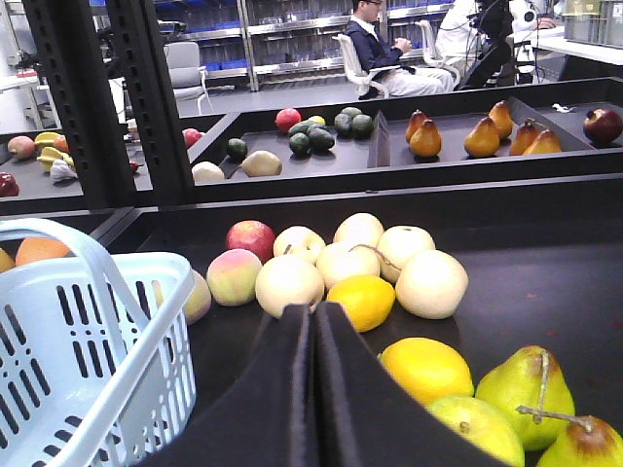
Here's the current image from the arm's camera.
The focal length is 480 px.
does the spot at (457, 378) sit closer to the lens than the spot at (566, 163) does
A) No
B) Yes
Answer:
B
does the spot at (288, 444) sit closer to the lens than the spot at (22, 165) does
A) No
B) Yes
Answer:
B
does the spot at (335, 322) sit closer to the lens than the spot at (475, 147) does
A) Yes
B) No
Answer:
A
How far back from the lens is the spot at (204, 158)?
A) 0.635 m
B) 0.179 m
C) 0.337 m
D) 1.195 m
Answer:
D
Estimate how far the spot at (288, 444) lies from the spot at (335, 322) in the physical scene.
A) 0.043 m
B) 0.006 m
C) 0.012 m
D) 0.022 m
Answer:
A
